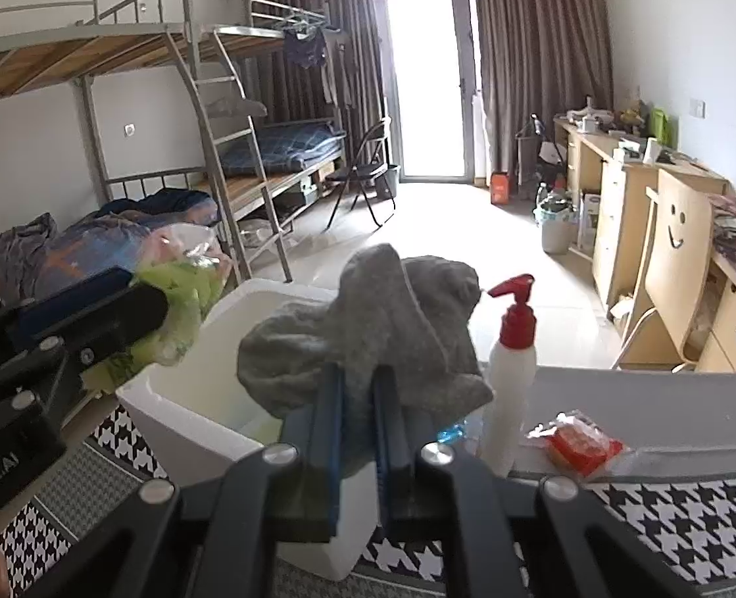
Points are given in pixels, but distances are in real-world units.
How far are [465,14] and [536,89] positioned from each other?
945 mm

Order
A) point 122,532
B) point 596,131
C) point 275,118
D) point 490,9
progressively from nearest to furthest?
point 122,532 < point 596,131 < point 490,9 < point 275,118

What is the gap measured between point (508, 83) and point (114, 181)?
3156 millimetres

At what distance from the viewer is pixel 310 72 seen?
3358mm

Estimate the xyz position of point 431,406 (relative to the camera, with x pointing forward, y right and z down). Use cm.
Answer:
(12.4, 2.0, 3.4)

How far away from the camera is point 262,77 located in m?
3.514

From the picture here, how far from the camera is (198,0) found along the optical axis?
257.9 centimetres

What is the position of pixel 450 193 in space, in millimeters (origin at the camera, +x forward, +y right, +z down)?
(3486, 742, -942)

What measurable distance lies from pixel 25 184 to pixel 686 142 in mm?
3679

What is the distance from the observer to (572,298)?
1.914m

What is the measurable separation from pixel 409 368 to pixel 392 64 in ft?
12.686

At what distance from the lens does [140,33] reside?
122.4 cm

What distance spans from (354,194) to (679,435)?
137.87 inches

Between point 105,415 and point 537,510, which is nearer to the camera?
point 537,510

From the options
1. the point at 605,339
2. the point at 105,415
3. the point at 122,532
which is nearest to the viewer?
the point at 122,532

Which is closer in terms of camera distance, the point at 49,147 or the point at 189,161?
the point at 49,147

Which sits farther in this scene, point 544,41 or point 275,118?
point 275,118

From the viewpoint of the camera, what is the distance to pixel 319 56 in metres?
2.555

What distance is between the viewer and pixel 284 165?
2.902m

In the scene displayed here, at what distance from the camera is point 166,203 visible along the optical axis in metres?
1.783

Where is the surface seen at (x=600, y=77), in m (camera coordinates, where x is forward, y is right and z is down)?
(2.655, 2.027, -1.851)

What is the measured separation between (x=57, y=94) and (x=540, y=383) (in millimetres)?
2717

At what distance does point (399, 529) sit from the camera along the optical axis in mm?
70
